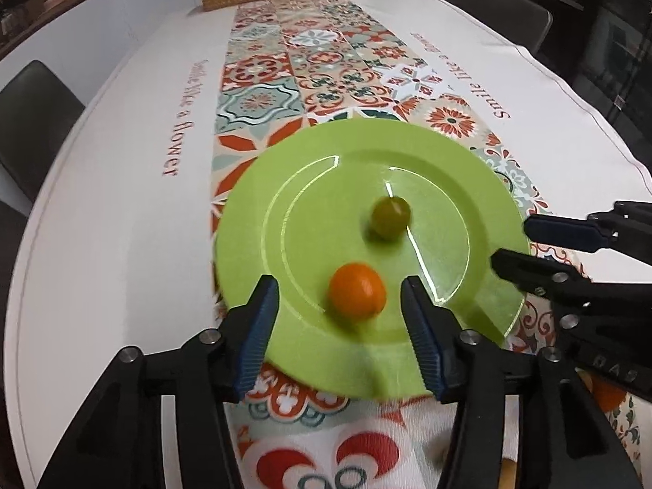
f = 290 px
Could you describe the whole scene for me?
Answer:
A green plate holding a small orange fruit and a smaller green one sits on a table covered with a white cloth that has a colorful tile-like pattern down the middle. Black robotic gripper fingers reach in from the bottom and the right. Dark chairs can be seen around the table.
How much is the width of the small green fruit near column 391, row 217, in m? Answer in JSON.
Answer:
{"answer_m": 0.026}
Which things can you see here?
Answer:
Plate, small round fruits, patterned tablecloth, robot grippers, chairs
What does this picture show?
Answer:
It shows black robot grippers near a green plate with two small round fruits on a patterned tablecloth.
